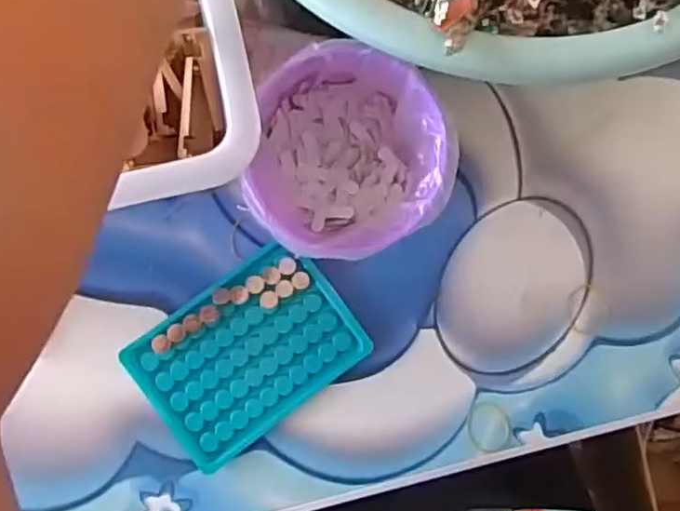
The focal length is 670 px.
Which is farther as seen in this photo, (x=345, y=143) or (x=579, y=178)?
(x=579, y=178)

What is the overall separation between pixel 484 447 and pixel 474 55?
24.9cm

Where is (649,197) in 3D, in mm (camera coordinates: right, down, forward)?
(212, -39, 455)

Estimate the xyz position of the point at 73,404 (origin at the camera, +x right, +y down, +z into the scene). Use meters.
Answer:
(-0.171, 0.095, 0.429)

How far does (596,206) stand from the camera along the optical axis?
45.3cm

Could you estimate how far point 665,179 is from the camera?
45.5 cm

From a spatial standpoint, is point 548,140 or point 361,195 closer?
point 361,195

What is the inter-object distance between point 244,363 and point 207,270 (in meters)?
0.064

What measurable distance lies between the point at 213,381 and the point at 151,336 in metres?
0.048

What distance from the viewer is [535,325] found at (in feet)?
1.444

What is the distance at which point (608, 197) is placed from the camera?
1.485 feet

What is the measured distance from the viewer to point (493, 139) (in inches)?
17.72

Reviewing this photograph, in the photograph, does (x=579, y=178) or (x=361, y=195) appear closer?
(x=361, y=195)

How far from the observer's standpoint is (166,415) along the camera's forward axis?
41.6cm

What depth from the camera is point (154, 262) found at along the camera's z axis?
1.415 ft

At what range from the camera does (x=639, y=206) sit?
0.453 metres

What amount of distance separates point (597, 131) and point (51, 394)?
0.398 meters

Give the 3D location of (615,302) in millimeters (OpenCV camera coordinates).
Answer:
(185, 31, 446)

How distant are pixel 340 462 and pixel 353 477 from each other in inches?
0.52

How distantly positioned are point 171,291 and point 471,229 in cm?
20.0

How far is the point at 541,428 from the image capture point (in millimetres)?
432
